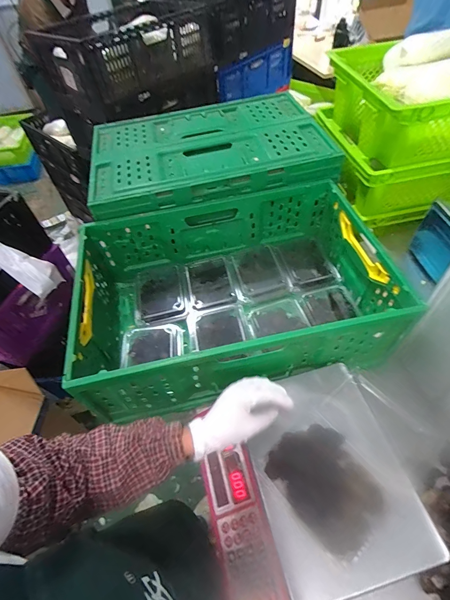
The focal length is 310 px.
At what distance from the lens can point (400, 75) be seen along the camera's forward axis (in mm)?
833

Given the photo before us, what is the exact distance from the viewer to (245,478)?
0.512m

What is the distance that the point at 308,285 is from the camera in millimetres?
776

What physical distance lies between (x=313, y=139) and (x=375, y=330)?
52.8 cm

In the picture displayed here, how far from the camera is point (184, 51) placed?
1.179m

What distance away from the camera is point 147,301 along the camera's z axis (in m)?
0.853

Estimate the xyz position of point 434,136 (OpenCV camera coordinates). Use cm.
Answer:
(51.2, -40.0, 75.7)

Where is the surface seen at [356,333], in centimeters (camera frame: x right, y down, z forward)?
(22.9, 5.8, 54.0)

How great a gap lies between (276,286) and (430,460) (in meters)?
0.463

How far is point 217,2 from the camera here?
4.053 feet

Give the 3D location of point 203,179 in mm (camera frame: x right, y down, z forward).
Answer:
(-49, -277, 715)

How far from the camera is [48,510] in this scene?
13.29 inches

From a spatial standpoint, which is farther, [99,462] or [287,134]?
[287,134]

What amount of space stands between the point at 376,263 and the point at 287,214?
0.278m

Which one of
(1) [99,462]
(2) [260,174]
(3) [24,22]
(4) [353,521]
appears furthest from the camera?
(3) [24,22]

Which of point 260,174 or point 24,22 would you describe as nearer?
point 260,174

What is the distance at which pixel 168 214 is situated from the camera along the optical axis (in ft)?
2.361

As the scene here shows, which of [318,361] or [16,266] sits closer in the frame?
[318,361]

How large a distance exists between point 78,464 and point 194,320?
0.410 metres

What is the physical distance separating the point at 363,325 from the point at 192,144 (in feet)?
2.055

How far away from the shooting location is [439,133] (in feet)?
2.477

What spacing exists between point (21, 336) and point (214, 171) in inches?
34.50

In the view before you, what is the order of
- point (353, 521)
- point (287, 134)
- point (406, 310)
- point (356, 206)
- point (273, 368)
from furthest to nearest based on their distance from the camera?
point (356, 206)
point (287, 134)
point (273, 368)
point (406, 310)
point (353, 521)
